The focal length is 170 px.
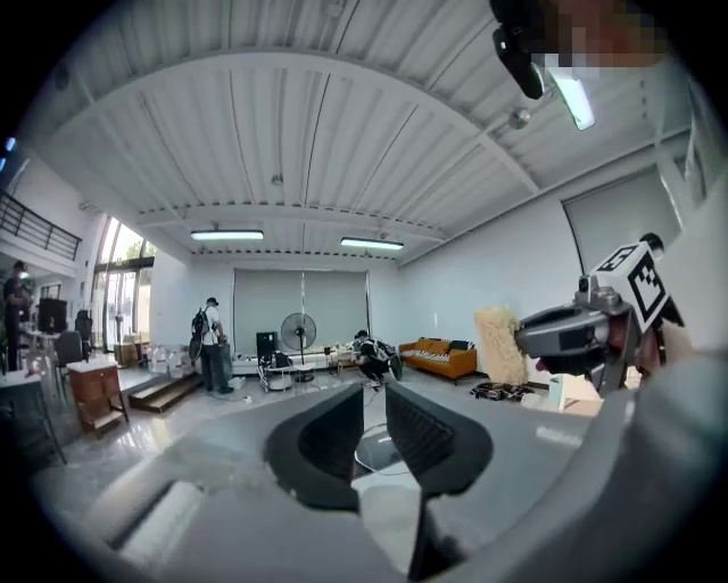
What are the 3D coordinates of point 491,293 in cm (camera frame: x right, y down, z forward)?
(194.8, -4.5, 236.0)

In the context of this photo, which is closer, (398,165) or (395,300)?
(398,165)

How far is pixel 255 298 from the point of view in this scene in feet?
11.61

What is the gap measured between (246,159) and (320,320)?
131.62 inches

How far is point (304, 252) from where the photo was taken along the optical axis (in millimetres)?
3749

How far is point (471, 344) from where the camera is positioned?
8.673 ft

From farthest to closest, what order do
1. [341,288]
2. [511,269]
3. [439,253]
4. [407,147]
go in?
[341,288]
[439,253]
[511,269]
[407,147]

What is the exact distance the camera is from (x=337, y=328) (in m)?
4.04

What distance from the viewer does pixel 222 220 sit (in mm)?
1912

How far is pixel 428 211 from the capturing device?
2437 millimetres

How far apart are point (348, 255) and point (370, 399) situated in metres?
3.19

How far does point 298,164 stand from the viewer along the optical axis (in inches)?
56.71

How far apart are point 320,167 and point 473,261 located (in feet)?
8.85

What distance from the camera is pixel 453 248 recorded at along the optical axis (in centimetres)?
305.0

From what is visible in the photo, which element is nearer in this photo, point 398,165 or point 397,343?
point 398,165

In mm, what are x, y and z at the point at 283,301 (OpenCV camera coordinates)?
(-1957, 121, 3750)

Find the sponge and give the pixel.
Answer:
(497,342)

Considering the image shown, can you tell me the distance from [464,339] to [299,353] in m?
3.44
